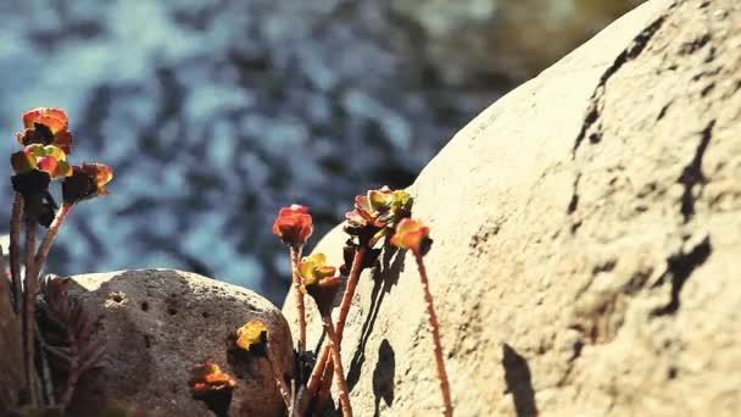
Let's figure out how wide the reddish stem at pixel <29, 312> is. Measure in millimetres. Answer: Roughly 3 mm
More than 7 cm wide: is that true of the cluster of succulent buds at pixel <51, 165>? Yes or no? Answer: No
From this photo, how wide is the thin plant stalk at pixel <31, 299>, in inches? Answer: Roughly 0.1 in
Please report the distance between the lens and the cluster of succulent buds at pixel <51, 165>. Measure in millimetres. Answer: Roughly 363 mm
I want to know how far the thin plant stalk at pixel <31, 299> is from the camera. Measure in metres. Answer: Roughly 0.354 m
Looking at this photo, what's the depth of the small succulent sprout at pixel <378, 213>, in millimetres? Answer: Roughly 397 mm
